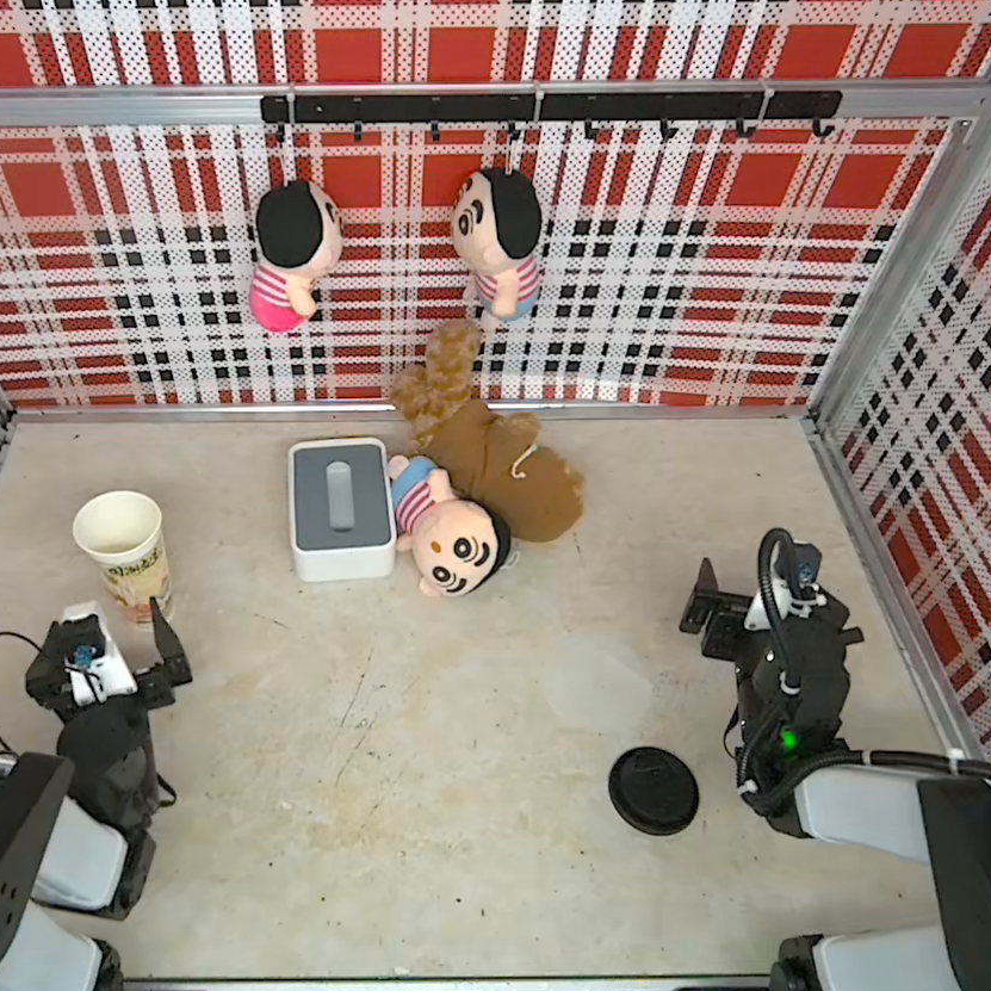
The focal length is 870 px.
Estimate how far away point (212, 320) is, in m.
1.180
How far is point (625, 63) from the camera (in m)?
0.907
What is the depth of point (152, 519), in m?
0.913
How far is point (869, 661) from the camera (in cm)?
99.3
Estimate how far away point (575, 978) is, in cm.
78.3
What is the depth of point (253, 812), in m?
0.882
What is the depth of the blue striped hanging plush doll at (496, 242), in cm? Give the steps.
Actual size ≈ 16.1 cm
Edges: (496, 167), (496, 317)
Apparent size = 317 - 167 = 150 px
Depth = focal length * actual size / apparent size = 870 * 16.1 / 150 = 93.4 cm
